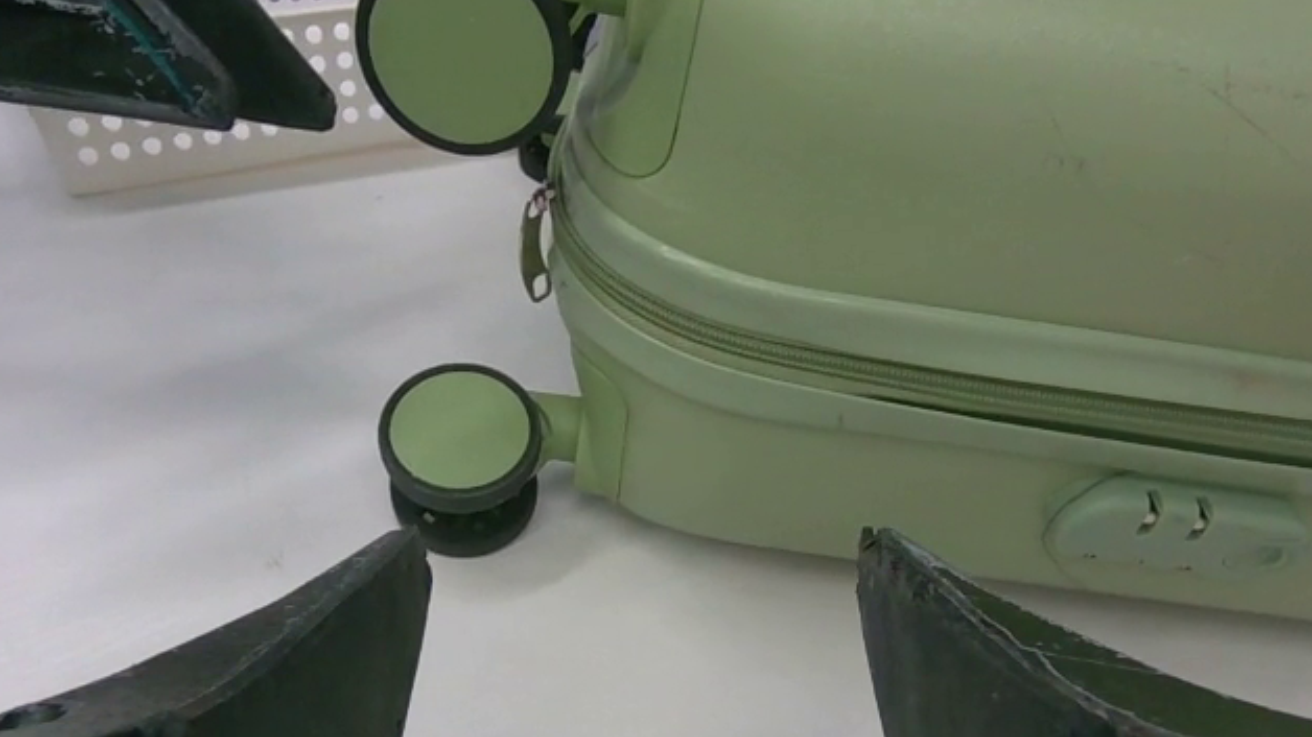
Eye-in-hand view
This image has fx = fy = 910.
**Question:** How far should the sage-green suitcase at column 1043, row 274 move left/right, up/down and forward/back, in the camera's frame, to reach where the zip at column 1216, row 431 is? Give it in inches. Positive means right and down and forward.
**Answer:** [2.4, 1.6, 1.0]

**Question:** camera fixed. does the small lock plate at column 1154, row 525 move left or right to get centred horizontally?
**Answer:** left

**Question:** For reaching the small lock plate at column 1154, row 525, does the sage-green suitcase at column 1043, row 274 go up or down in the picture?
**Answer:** down

